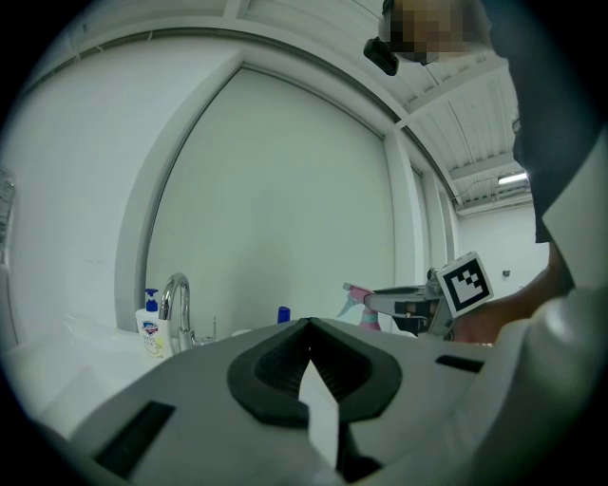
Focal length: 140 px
Where in the image do you see a spray bottle, and how far from the camera (in inches)?
=> 368,319, 9.7 inches
how far is it the spot at 383,232 to the spot at 405,178
Use inches.
=> 22.5
Tell me the distance between the camera and the spot at 247,271. Use inches.
=> 21.5
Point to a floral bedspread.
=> Floral bedspread not visible.
